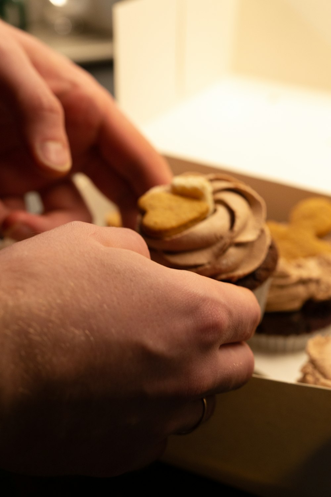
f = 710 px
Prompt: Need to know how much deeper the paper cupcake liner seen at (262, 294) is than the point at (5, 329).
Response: 11.6cm

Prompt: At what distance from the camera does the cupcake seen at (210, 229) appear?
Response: 31.4cm

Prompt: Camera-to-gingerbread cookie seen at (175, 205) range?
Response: 31.6cm

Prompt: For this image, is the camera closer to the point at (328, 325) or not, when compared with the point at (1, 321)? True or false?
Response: False

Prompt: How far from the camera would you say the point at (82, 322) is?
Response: 23.6cm

